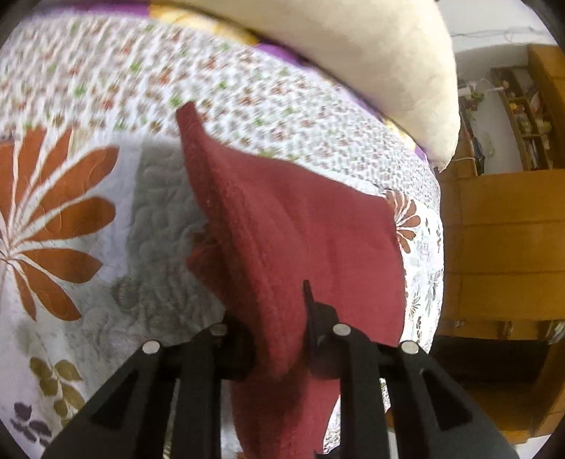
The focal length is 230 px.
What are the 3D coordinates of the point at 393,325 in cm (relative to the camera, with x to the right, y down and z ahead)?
(21.6, 18.4, 37.0)

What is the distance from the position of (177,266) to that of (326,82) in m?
0.372

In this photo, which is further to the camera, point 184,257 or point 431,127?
point 431,127

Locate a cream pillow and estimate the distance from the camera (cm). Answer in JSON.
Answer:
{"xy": [371, 58], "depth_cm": 22.3}

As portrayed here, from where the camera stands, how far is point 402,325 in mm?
406

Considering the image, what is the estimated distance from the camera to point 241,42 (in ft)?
0.732

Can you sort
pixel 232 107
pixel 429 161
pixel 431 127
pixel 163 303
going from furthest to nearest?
pixel 429 161, pixel 431 127, pixel 232 107, pixel 163 303

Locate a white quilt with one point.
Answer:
[59, 220]

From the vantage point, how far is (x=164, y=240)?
172 millimetres

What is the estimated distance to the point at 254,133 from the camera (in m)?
0.240

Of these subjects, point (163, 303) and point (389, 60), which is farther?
point (389, 60)

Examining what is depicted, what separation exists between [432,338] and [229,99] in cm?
94.6

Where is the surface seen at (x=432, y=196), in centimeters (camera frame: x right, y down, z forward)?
(54.0, -12.0, 67.8)

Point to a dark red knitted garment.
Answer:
(297, 241)

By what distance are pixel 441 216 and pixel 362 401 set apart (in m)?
1.936

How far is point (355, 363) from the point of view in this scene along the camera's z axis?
6.0cm

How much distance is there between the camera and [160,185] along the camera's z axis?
0.171 m

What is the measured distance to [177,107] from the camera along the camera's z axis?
0.178m

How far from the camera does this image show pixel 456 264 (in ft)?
4.615

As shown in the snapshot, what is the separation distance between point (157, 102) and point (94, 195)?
10.3cm
